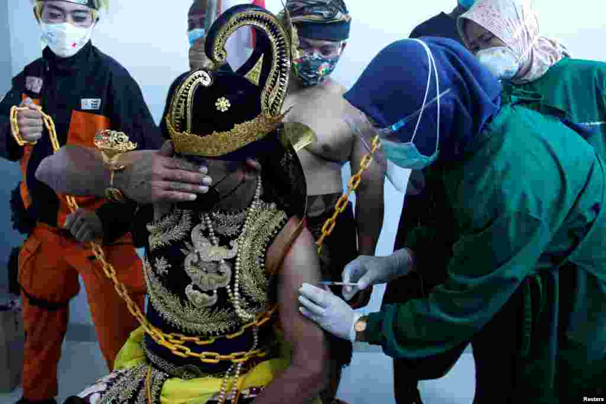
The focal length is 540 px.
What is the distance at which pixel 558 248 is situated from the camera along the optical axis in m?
1.35

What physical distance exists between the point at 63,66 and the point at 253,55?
1283 mm

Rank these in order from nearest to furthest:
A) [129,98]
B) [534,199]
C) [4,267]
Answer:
[534,199]
[129,98]
[4,267]

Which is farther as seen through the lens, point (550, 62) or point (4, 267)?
point (4, 267)

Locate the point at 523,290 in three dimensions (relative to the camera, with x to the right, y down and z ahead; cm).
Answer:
(57, 23, 140)

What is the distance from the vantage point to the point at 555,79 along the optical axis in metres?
2.00

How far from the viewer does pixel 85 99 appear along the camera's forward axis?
220 centimetres

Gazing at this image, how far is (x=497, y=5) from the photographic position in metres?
1.86

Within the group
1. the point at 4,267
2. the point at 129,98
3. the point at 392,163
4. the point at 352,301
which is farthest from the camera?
the point at 4,267

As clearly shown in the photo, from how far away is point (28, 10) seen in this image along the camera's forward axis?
9.24 ft

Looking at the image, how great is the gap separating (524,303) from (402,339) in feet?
1.11

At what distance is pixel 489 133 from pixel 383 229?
1.73 metres

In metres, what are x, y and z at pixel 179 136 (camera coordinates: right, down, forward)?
(-0.30, -0.16, 1.32)

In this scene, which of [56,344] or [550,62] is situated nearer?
[550,62]

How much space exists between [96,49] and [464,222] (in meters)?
1.77

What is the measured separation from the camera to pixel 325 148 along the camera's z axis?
2.25 metres

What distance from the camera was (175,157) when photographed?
4.63 ft

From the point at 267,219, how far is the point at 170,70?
67.3 inches

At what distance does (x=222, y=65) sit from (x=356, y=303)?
1.09m

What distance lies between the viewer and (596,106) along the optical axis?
1957 mm

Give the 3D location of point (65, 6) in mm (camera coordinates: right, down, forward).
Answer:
(-955, -787, 2168)

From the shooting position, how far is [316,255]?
1.47 metres

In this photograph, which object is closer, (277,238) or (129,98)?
(277,238)
